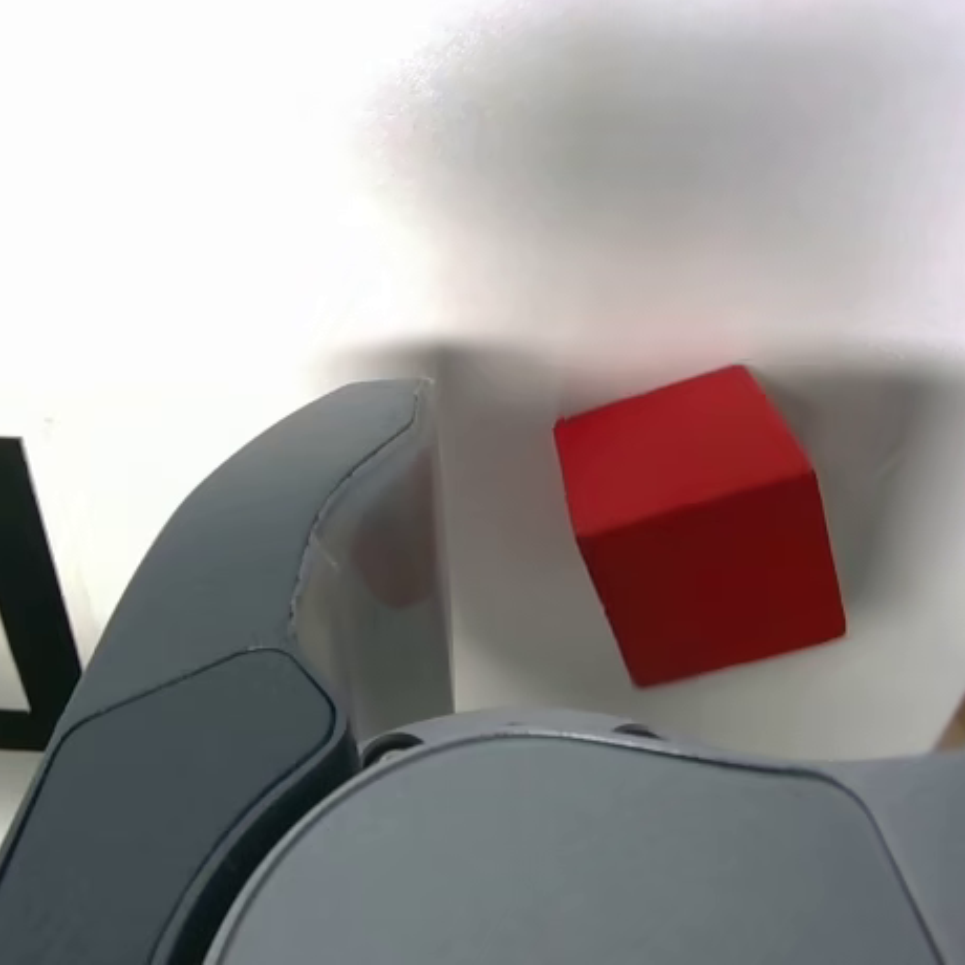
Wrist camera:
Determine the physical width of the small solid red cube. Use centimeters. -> roughly 3.8 centimetres
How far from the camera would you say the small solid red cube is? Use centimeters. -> roughly 13.3 centimetres
